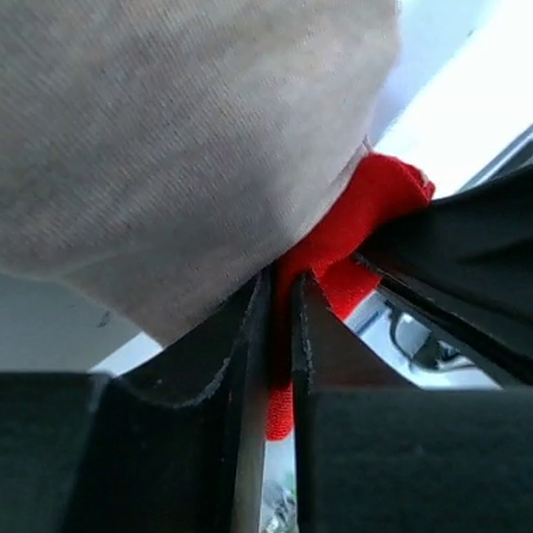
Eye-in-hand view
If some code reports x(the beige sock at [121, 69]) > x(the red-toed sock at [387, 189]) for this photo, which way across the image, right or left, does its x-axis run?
left
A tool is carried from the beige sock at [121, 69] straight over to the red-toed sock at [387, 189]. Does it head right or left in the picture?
right
